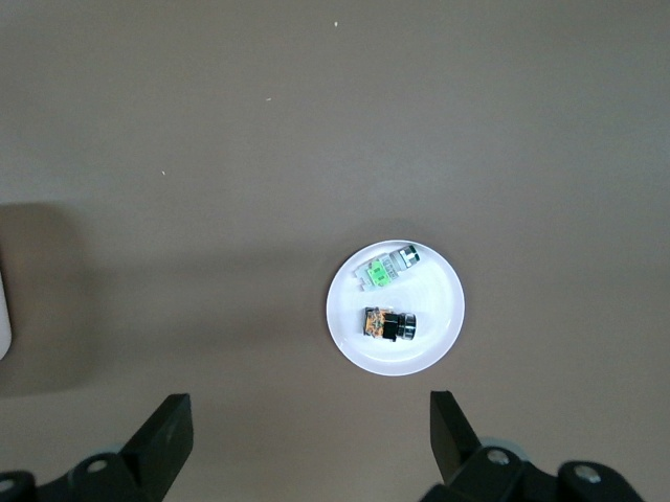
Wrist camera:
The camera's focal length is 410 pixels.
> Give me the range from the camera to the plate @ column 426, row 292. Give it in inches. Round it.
That's 22 inches.
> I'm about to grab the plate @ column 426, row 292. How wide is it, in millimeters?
185 millimeters
